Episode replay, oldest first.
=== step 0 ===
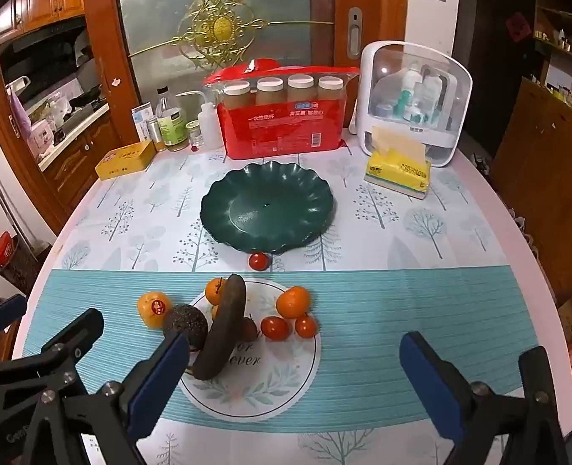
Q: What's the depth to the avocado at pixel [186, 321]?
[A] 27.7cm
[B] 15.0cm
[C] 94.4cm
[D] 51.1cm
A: A
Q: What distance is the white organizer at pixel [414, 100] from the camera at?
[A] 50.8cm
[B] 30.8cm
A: A
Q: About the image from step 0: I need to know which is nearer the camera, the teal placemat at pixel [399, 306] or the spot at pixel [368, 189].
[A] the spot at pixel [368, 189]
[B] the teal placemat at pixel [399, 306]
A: B
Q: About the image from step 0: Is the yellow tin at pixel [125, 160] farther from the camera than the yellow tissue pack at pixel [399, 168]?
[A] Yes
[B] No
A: A
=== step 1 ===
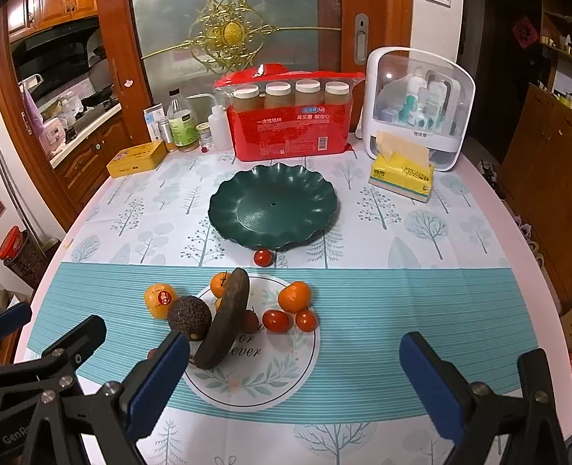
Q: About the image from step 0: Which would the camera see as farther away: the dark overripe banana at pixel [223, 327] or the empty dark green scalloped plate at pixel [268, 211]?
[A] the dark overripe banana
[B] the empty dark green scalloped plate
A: B
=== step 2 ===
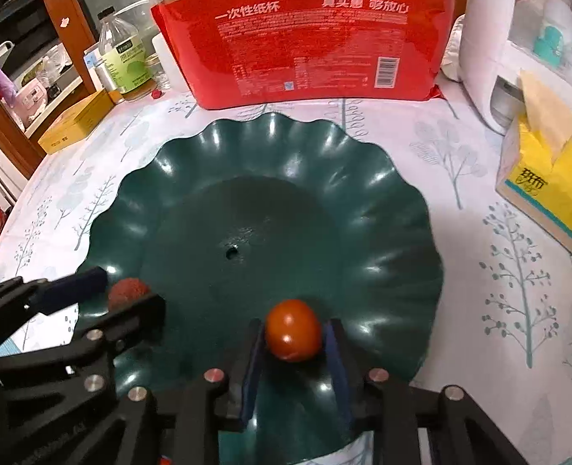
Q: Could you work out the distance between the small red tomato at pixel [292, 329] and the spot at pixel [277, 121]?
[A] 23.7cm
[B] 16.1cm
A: B
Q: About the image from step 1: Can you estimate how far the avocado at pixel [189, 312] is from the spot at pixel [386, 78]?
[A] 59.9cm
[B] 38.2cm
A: A
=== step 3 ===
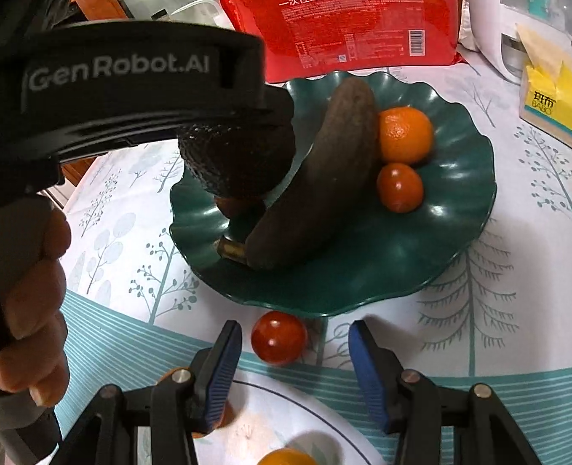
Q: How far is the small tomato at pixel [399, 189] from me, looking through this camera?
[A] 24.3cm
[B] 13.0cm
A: B
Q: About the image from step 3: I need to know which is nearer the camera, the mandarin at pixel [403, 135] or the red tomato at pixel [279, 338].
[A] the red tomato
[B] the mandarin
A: A
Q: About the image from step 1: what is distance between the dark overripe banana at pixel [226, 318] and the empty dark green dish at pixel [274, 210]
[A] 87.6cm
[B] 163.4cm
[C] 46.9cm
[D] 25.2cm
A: D
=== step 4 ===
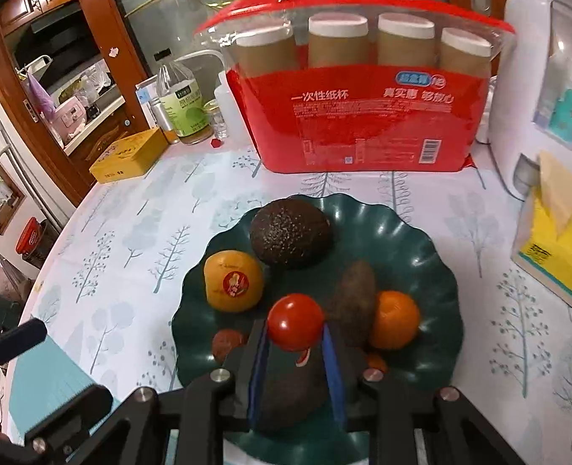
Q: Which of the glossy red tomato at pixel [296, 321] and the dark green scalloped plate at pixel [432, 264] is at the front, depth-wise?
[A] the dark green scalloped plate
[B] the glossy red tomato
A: B
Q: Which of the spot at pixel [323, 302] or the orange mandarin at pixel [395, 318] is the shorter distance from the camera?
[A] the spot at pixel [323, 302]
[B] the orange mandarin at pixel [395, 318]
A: B
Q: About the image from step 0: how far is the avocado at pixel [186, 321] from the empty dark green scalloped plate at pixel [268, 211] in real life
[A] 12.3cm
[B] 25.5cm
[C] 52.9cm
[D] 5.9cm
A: B
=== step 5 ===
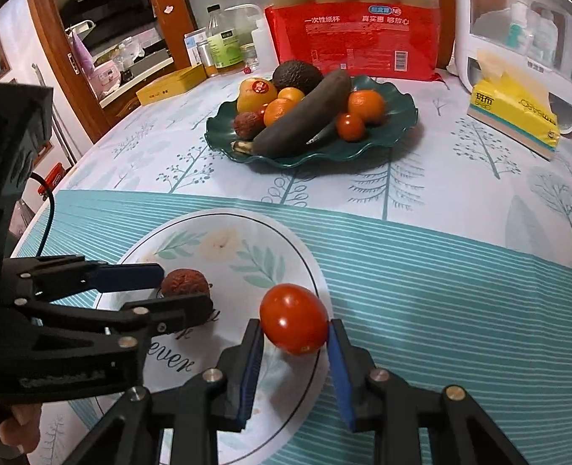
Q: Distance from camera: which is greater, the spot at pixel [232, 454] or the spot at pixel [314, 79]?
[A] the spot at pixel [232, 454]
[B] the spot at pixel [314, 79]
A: B
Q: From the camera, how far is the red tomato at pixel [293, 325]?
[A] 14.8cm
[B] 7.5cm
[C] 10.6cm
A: C
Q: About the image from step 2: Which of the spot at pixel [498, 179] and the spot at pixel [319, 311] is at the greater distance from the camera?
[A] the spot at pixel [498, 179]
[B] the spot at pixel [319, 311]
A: A
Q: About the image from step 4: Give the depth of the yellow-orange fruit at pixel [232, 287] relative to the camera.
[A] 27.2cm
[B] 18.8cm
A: B
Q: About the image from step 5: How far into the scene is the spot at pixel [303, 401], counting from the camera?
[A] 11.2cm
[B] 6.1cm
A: A
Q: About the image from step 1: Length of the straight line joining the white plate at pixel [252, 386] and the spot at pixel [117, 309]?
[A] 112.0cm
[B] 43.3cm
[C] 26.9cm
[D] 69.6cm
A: C
